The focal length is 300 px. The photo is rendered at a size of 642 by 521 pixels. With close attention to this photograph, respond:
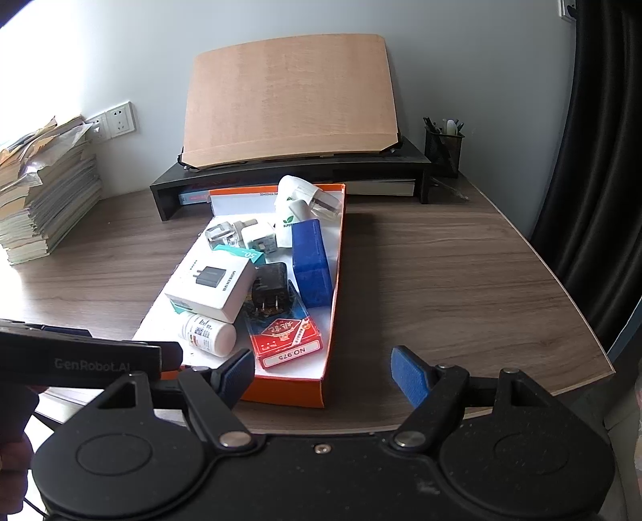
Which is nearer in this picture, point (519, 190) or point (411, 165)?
point (411, 165)

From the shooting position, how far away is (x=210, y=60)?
451 millimetres

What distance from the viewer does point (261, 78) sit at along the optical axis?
17.92 inches

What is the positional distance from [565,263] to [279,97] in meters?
0.771

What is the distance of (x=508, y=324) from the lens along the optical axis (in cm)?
27.2

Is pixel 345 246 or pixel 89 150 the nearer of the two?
pixel 345 246

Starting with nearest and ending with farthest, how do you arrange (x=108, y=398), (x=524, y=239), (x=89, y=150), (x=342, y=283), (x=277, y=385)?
1. (x=108, y=398)
2. (x=277, y=385)
3. (x=342, y=283)
4. (x=524, y=239)
5. (x=89, y=150)

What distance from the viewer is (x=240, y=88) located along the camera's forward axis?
0.459 metres

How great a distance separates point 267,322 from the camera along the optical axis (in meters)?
0.272

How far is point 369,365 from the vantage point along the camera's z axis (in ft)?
0.834

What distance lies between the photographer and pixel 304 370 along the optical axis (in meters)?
0.251

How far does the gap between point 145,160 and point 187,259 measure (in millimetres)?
453

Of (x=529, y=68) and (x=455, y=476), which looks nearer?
(x=455, y=476)

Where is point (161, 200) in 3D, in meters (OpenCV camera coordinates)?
(-0.297, -0.147, 0.483)

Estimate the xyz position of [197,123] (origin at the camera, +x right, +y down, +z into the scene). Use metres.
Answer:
(-0.234, -0.294, 0.469)

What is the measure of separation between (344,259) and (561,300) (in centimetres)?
29.2

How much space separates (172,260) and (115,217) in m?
0.319

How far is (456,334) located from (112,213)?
74.2cm

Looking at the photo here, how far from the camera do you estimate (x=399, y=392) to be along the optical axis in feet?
0.755

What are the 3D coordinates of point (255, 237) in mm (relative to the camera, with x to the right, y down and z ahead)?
(-85, -54, 372)

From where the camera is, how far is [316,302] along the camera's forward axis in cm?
29.7

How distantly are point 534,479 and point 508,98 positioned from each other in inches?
31.20

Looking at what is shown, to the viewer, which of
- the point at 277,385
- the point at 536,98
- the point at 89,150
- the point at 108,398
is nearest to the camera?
the point at 108,398
